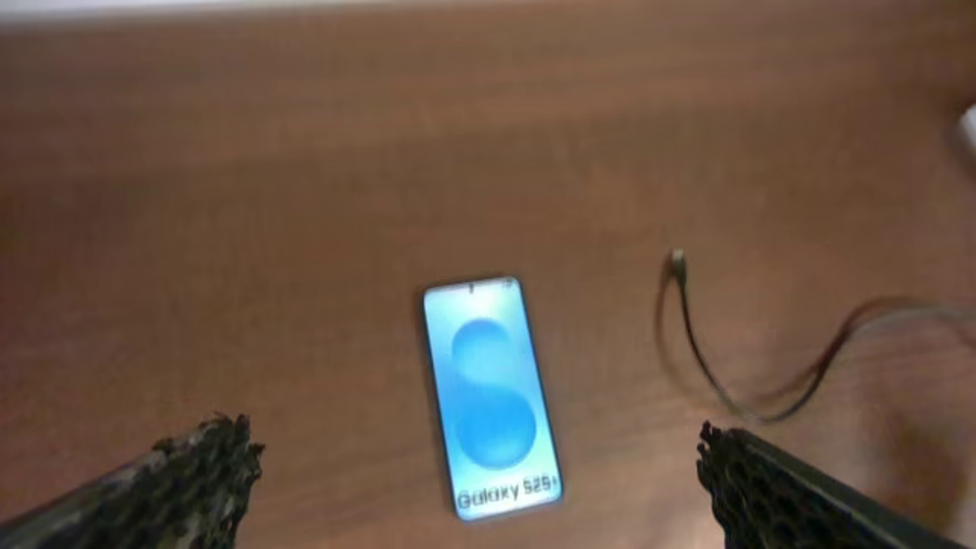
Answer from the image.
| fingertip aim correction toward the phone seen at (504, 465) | 0 inches to the right; 8 inches down |
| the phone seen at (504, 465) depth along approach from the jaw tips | 7 inches |
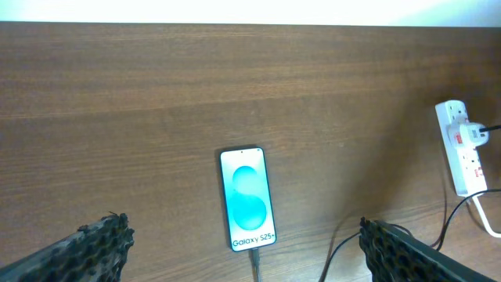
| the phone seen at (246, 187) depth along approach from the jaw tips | 10 inches |
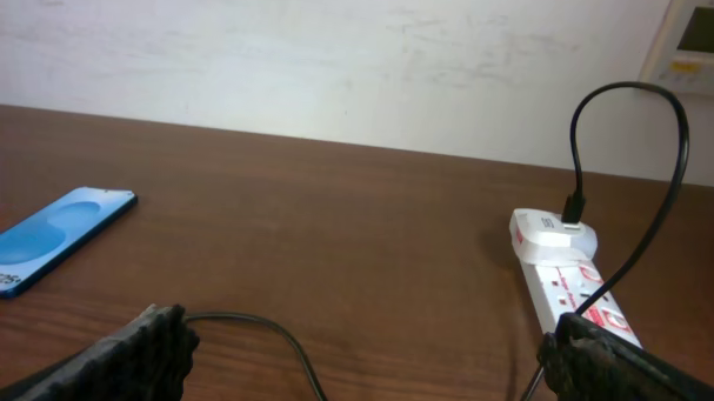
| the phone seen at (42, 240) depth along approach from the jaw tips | 9 inches |
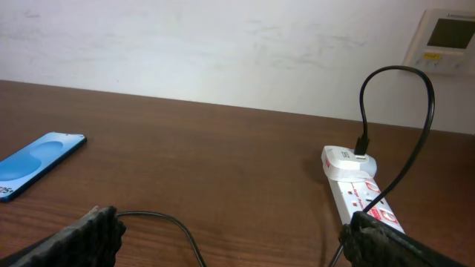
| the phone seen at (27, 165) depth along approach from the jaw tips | 9 inches |
